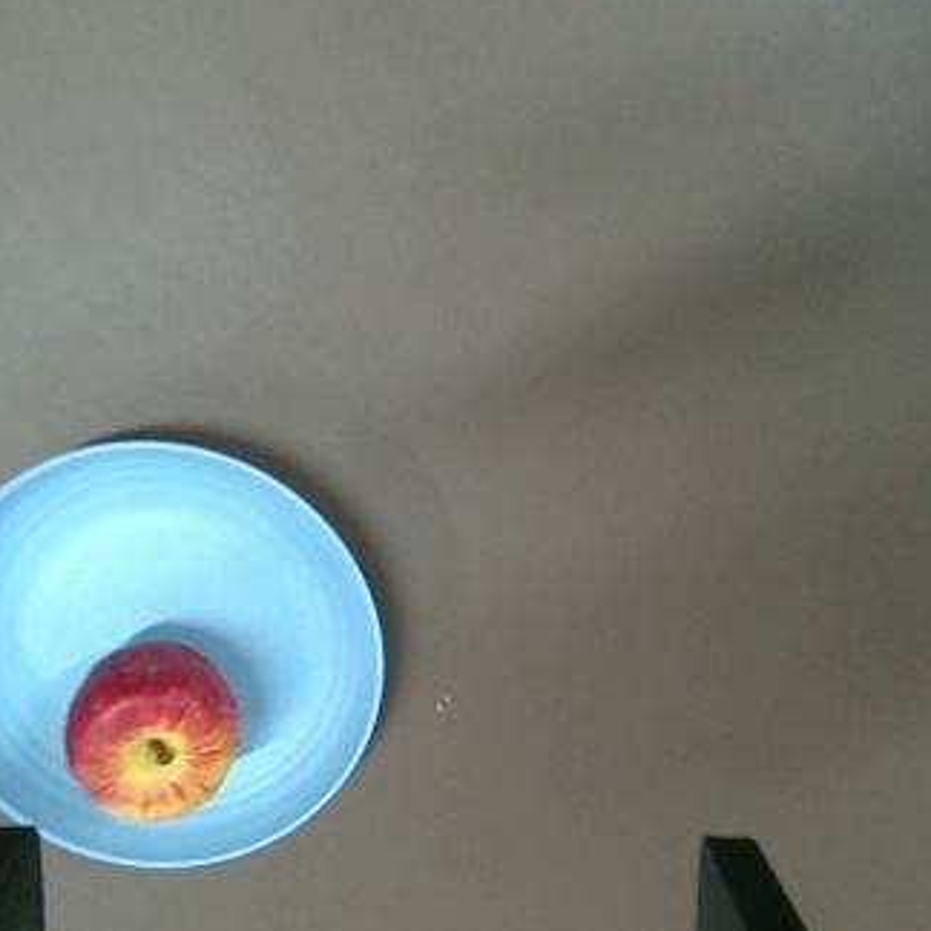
| the apple at column 156, row 719 grip opening (cm) | 6.9 |
| distance from camera to the blue plate (cm) | 49.0 |
| the apple at column 156, row 719 z-depth (cm) | 44.8 |
